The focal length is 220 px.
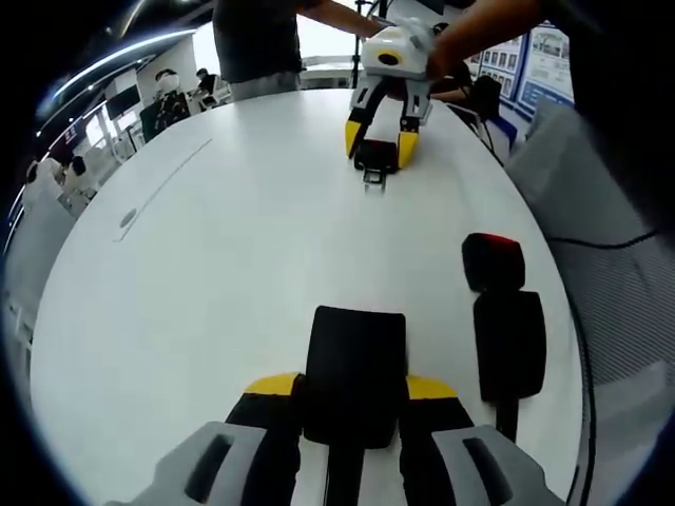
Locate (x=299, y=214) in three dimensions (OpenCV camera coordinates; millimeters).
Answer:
(-45, -50, 201)

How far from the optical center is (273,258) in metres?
0.173

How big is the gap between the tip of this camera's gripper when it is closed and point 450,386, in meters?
0.065

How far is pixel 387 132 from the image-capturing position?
1.056 ft

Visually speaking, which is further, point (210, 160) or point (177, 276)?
point (210, 160)

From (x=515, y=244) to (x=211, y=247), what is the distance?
26.7 centimetres

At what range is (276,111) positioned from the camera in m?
0.432

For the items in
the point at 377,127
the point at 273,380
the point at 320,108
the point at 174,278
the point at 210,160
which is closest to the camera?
the point at 273,380

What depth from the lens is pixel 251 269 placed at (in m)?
0.167

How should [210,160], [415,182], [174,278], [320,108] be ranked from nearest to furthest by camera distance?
[174,278] → [415,182] → [210,160] → [320,108]

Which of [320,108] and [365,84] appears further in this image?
[320,108]

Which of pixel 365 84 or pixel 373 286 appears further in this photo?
pixel 365 84

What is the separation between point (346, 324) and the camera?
0.104 m

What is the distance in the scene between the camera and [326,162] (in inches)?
10.11

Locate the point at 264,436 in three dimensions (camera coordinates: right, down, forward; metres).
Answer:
(-0.027, 0.055, 0.054)

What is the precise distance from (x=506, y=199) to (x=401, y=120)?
6.70 inches

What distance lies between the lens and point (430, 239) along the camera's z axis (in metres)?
0.184

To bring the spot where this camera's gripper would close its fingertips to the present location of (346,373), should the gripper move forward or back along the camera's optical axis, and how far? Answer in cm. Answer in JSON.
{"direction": "back", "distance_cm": 2.3}

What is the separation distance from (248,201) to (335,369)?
0.198 m

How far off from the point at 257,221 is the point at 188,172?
229 millimetres

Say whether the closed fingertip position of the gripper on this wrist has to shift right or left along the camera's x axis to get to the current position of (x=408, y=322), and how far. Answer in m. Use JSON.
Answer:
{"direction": "right", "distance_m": 0.038}

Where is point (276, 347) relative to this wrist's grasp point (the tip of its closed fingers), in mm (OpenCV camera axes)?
(-49, -7, 18)

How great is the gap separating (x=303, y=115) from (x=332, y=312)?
455 mm

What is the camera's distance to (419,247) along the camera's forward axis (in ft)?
0.589

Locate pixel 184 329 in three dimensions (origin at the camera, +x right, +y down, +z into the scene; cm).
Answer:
(-12.8, 4.8, 13.6)

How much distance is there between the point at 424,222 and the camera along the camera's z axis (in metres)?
0.196

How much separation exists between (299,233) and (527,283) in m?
0.218
